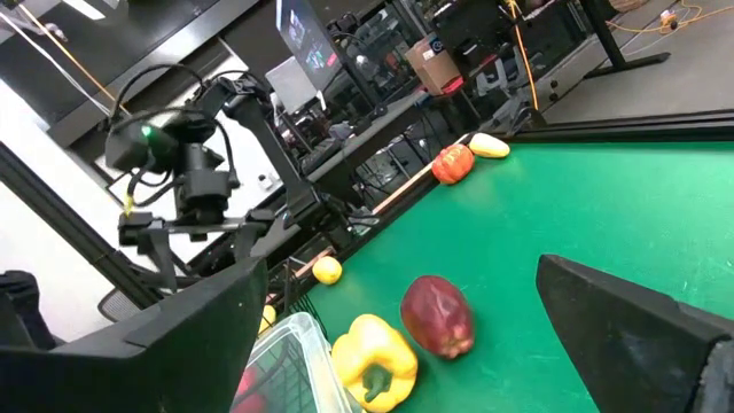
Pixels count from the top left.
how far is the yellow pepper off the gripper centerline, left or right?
left: 1.1 cm
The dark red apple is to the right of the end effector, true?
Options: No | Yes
Yes
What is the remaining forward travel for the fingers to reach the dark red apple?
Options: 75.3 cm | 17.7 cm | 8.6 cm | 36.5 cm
17.7 cm
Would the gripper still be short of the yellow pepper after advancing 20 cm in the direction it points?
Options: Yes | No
No
